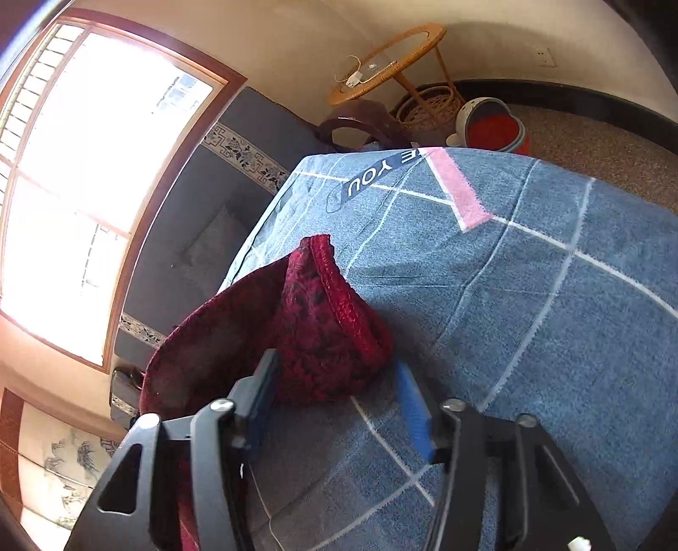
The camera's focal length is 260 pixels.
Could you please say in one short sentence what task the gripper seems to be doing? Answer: The gripper seems to be picking up or folding a dark red piece of fabric.
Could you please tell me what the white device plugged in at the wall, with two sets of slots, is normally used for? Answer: Supplying electrical power
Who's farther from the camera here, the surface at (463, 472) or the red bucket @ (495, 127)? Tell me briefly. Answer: The red bucket @ (495, 127), I'd say.
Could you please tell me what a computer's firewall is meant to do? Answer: Block unauthorised network traffic
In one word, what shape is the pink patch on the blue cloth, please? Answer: Quadrilateral
